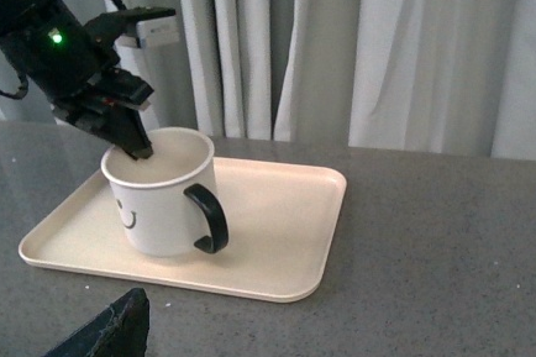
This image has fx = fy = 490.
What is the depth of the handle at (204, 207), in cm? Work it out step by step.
Actual span ≈ 6.1 cm
Edge pixels: (200, 184), (214, 252)
Span in the image = √((214 - 200)² + (252 - 184)²) = 69 px
Depth = focal length · actual span / span in the image = 490 · 6.1 / 69 = 43.3 cm
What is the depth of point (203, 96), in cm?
67.4
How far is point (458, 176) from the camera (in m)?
0.619
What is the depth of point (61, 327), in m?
0.408
